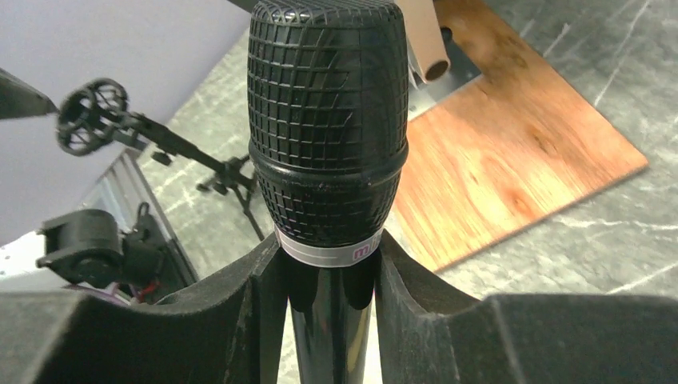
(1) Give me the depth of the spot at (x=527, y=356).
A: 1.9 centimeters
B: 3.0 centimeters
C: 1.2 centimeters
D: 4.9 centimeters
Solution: B: 3.0 centimeters
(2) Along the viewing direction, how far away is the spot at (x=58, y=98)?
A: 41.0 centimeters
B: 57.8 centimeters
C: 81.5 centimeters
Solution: B: 57.8 centimeters
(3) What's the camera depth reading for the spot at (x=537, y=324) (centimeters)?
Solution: 3.2 centimeters
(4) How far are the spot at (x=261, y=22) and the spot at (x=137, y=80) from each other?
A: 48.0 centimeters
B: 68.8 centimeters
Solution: B: 68.8 centimeters
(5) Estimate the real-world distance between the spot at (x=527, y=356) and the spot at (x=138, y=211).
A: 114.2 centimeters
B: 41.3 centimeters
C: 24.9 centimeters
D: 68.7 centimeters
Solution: D: 68.7 centimeters
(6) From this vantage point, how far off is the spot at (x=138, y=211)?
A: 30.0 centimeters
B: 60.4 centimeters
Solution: B: 60.4 centimeters
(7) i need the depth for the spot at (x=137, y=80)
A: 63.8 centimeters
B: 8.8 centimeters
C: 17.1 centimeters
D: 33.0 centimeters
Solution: A: 63.8 centimeters
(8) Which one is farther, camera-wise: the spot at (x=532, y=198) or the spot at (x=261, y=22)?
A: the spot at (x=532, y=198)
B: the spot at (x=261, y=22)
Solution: A: the spot at (x=532, y=198)
